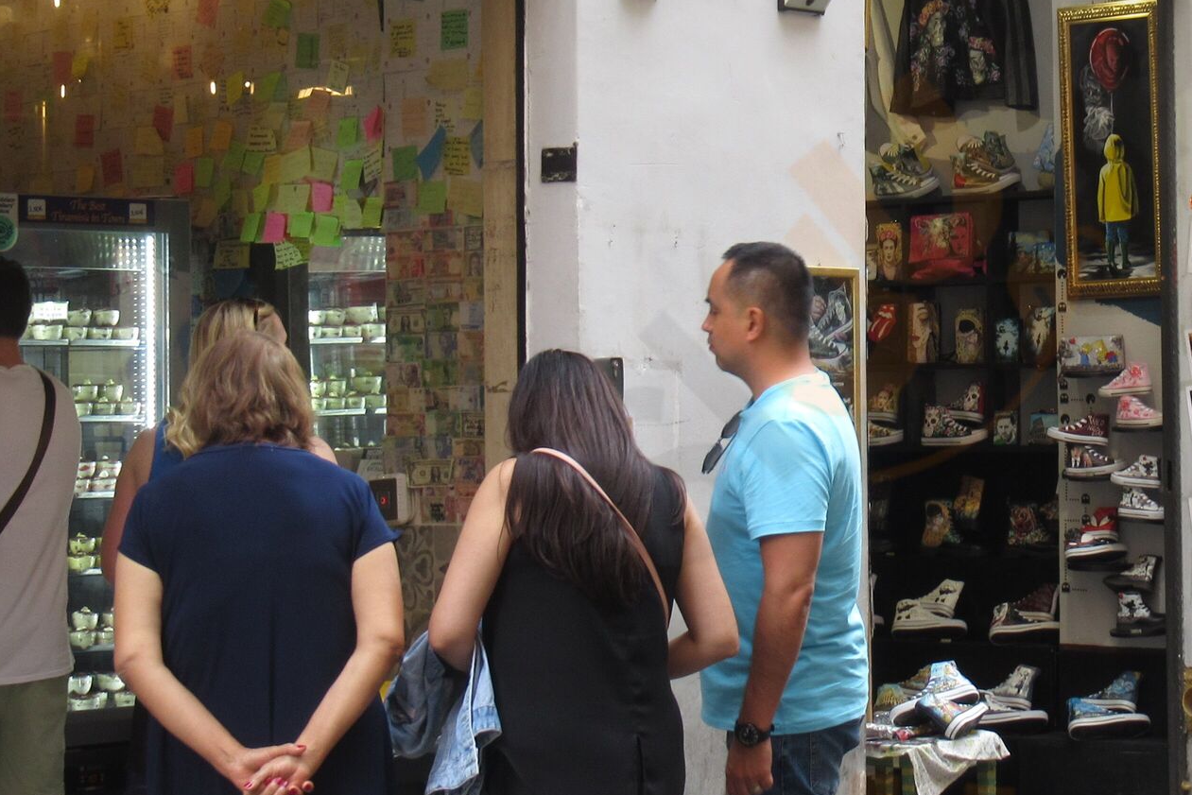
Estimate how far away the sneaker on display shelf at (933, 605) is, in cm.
893.8
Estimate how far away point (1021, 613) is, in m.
8.867
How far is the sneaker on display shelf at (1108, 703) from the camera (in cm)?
842.2
